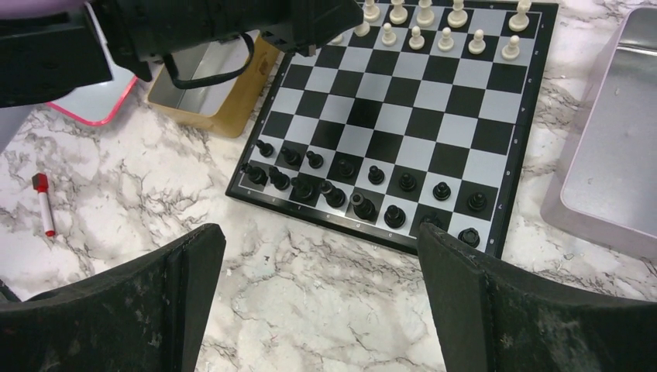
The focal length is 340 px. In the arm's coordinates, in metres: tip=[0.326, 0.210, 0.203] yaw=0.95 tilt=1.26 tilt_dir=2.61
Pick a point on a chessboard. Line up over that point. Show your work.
Chessboard: at (384, 150)
Where the gripper would land: (379, 278)
Gap right in the image: about 0.016 m
Gap up in the image: about 0.121 m
Image right, in the arm's axes = (cos(yaw), sin(yaw)) = (cos(0.95), sin(0.95)) = (0.582, 0.813)
Image up, in the arm's axes = (-sin(yaw), cos(yaw)) = (-0.813, 0.582)
Move = gap right * image right + gap up * image up = 0.016 * (0.582, 0.813) + 0.121 * (-0.813, 0.582) = (-0.089, 0.083) m
Goal = tip + move = (0.326, 0.210) + (-0.089, 0.083) = (0.237, 0.293) m
Length of the move = sqrt((-0.089)^2 + 0.083^2) = 0.122 m
Already lined up (within 0.02 m)? 0.122 >= 0.02, so no
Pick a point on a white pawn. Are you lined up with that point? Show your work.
White pawn: at (477, 44)
Where the gripper would land: (379, 278)
Gap right in the image: about 0.118 m
Gap up in the image: about 0.218 m
Image right, in the arm's axes = (cos(yaw), sin(yaw)) = (cos(0.95), sin(0.95)) = (0.582, 0.813)
Image up, in the arm's axes = (-sin(yaw), cos(yaw)) = (-0.813, 0.582)
Move = gap right * image right + gap up * image up = 0.118 * (0.582, 0.813) + 0.218 * (-0.813, 0.582) = (-0.109, 0.223) m
Goal = tip + move = (0.326, 0.210) + (-0.109, 0.223) = (0.217, 0.433) m
Length of the move = sqrt((-0.109)^2 + 0.223^2) = 0.248 m
Lined up (within 0.02 m)? 0.248 >= 0.02, so no
